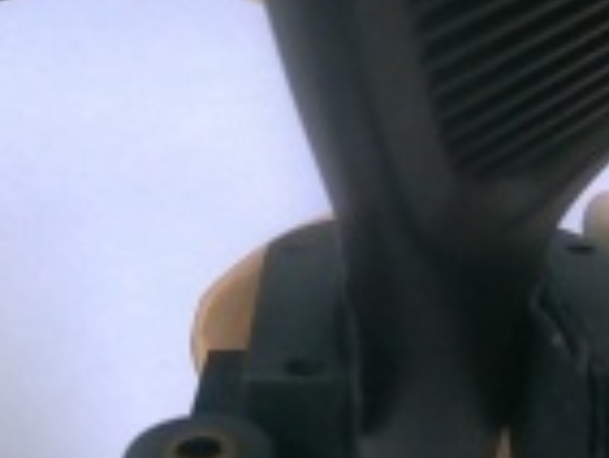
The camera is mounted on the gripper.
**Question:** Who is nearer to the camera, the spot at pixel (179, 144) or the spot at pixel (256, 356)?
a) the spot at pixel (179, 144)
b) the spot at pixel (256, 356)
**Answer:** b) the spot at pixel (256, 356)

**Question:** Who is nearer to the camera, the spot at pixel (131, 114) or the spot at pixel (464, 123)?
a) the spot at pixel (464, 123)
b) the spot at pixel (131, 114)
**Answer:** a) the spot at pixel (464, 123)

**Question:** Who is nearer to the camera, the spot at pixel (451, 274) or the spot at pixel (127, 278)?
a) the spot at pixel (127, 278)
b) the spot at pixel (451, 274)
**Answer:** b) the spot at pixel (451, 274)

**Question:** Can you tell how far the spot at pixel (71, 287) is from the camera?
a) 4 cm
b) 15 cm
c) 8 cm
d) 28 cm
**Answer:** d) 28 cm

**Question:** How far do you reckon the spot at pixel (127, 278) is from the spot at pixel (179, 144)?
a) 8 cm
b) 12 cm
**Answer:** a) 8 cm

